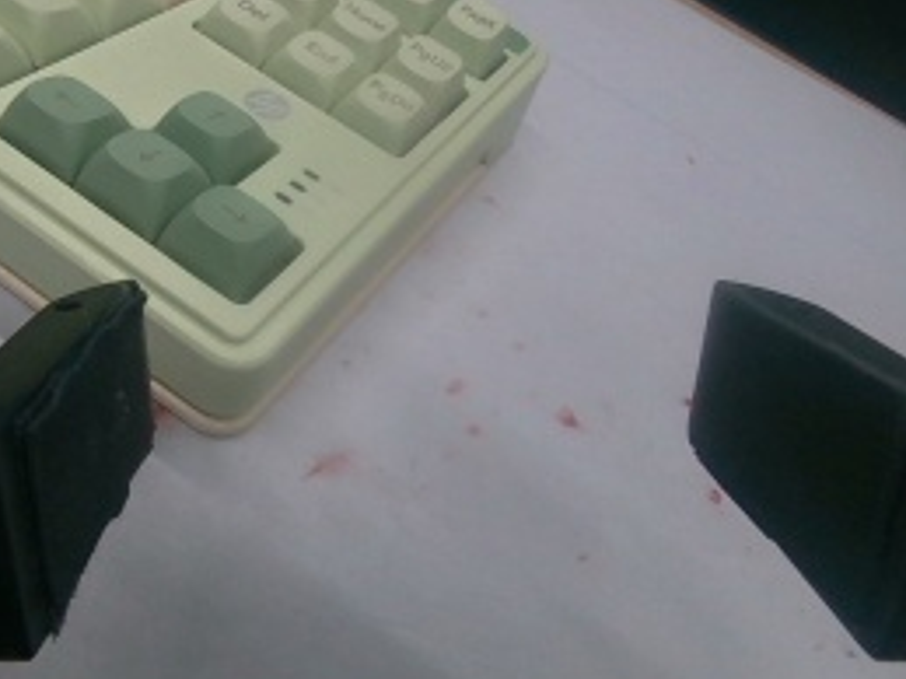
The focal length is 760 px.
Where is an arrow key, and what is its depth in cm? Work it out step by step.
Position in the image: (148, 176)
Edge pixels: (109, 212), (176, 145)
Size in the image = √((176 - 109)² + (212 - 145)²) = 95 px
Real size ≈ 1.7 cm
Depth = focal length · real size / size in the image = 760 · 1.7 / 95 = 13.6 cm
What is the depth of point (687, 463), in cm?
17.3
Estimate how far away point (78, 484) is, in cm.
7.4
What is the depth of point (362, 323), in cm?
16.6
